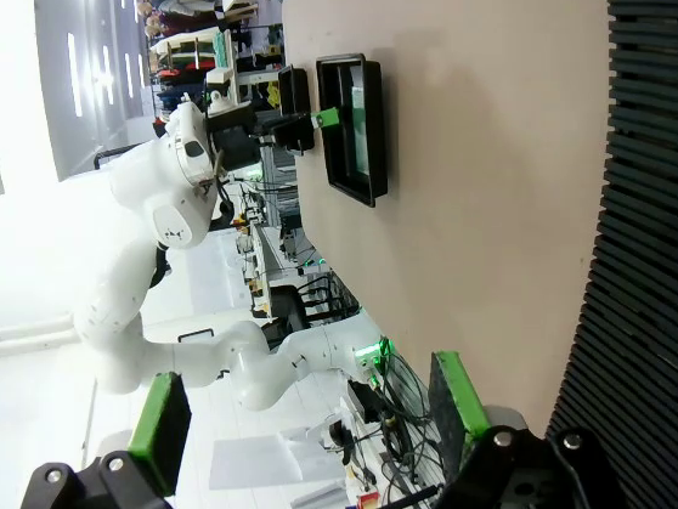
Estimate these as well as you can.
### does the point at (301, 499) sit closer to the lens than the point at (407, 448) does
No

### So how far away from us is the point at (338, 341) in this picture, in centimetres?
105.8cm

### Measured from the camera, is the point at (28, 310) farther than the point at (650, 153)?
Yes

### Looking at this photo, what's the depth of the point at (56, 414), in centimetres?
319.8cm

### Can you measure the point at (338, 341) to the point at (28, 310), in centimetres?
427.0cm

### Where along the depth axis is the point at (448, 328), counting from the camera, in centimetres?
48.5cm

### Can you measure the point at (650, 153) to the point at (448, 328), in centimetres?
33.3cm

